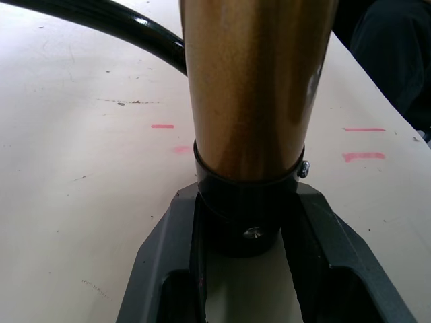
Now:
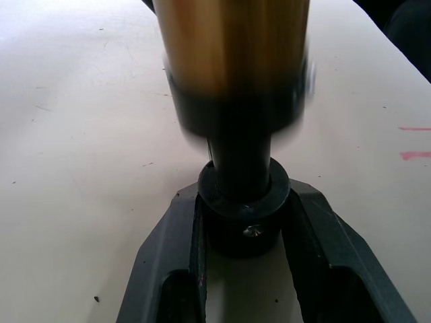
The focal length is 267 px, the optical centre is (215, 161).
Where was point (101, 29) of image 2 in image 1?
[41, 27]
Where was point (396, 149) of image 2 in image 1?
[339, 151]
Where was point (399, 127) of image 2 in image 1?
[342, 128]
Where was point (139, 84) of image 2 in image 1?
[78, 88]
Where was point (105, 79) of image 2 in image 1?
[40, 83]
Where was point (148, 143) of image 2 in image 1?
[82, 154]
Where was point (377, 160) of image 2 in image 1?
[320, 163]
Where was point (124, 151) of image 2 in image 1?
[55, 164]
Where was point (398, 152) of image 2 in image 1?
[341, 154]
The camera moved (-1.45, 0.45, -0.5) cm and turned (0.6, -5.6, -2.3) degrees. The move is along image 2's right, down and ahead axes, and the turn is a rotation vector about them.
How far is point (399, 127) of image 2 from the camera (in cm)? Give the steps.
Match in image 1: (342, 128)
Lens distortion: small
Without the rotation = (342, 128) rotated by (-0.6, 5.6, 2.3) degrees = (377, 135)
Shift in x = 377 - 399 = -22 px
Pixels from centre = 377 - 215 = 162 px
Depth = (focal length × move right - pixels from centre × move ahead) / shift = (267 × (-1.45) - 162 × (-0.5)) / (-22) = (-387.15 - (-81)) / (-22) = -306.15 / (-22) = 13.9 cm
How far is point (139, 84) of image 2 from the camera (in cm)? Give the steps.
Match in image 1: (78, 88)
Lens distortion: small
Without the rotation = (78, 88) rotated by (-0.6, 5.6, 2.3) degrees = (113, 89)
Shift in x = 113 - 139 = -26 px
Pixels from centre = 113 - 215 = -102 px
Depth = (focal length × move right - pixels from centre × move ahead) / shift = (267 × (-1.45) - (-102) × (-0.5)) / (-26) = (-387.15 - 51) / (-26) = -438.15 / (-26) = 16.9 cm
